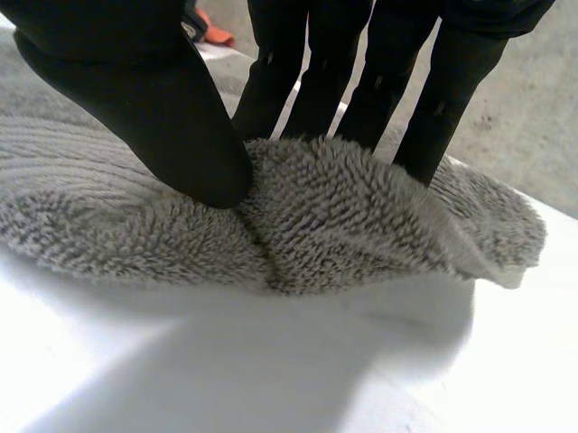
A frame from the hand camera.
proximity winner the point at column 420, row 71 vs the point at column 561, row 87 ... The point at column 561, row 87
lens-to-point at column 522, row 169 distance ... 21.9 in
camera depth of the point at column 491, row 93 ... 21.6 in
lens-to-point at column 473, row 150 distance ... 23.0 in
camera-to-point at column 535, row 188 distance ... 21.7 in
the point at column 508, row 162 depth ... 22.2 in
